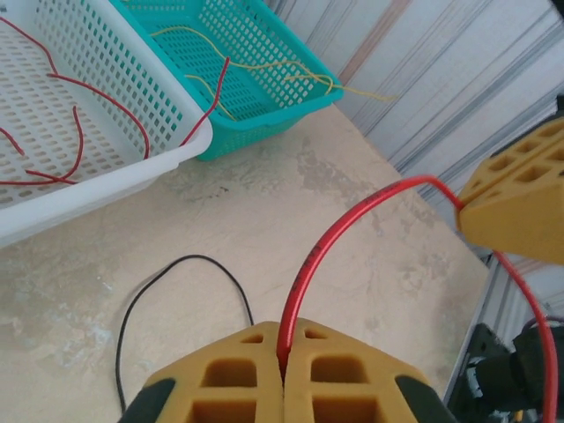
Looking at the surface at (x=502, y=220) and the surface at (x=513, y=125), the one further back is the surface at (x=513, y=125).
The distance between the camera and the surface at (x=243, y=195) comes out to 45.2 cm.
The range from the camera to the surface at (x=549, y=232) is 12.0 cm.
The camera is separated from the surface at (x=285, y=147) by 54.7 cm.
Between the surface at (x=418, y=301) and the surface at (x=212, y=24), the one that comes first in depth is the surface at (x=418, y=301).
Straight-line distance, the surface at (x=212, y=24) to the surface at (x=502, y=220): 61.0 cm.
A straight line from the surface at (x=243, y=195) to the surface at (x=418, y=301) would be 29.7 cm long.
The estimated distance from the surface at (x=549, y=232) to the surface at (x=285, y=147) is 44.9 cm.
